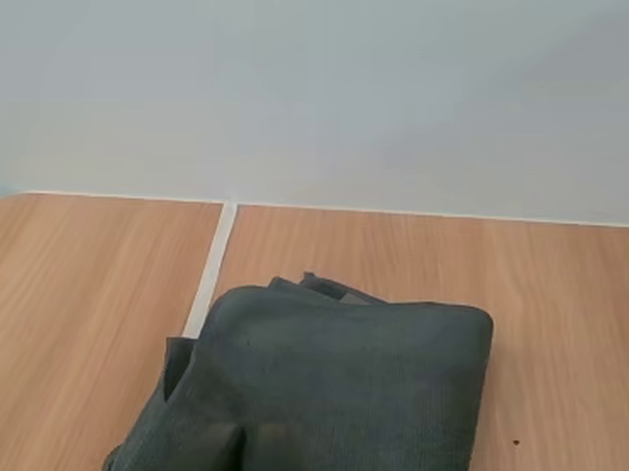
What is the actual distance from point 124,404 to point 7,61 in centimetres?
25.7

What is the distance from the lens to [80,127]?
50.6 centimetres

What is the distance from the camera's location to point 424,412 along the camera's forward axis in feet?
1.135

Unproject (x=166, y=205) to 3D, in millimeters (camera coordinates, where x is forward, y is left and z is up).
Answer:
(539, 119, 23)

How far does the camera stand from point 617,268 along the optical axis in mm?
470

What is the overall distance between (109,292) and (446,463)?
0.267 metres

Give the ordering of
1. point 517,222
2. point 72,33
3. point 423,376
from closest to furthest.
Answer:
point 423,376 < point 72,33 < point 517,222

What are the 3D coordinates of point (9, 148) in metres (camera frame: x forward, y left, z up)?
(0.528, 0.242, 0.069)

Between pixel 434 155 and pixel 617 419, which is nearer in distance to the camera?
pixel 617 419

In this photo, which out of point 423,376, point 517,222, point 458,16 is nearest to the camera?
point 423,376

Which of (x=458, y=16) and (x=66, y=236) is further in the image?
(x=66, y=236)

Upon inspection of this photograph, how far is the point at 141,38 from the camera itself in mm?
447

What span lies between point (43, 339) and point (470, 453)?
285 mm

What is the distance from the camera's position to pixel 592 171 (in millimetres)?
474

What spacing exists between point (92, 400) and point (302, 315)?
14.0 cm

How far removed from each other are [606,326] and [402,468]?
19.1 centimetres

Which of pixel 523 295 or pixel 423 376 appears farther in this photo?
pixel 523 295

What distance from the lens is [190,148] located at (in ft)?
1.658

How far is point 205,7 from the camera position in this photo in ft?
1.398

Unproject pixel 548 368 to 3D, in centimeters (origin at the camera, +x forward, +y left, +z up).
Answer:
(40.8, -14.7, -8.4)

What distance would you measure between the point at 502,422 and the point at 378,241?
17.2cm

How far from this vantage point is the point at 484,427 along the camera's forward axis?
0.377 meters

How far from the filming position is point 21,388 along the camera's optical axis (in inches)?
16.07
